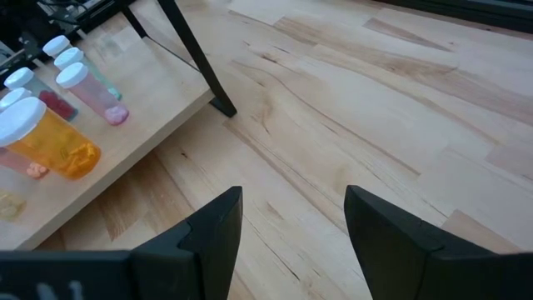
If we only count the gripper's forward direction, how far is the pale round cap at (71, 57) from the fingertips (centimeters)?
18 cm

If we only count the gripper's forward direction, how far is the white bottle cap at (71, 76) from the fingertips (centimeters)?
15 cm

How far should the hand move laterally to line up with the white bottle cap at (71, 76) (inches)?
left 7 in

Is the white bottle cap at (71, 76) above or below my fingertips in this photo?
above

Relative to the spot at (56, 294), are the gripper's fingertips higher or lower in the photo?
higher

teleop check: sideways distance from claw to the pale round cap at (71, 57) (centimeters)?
left 20 cm

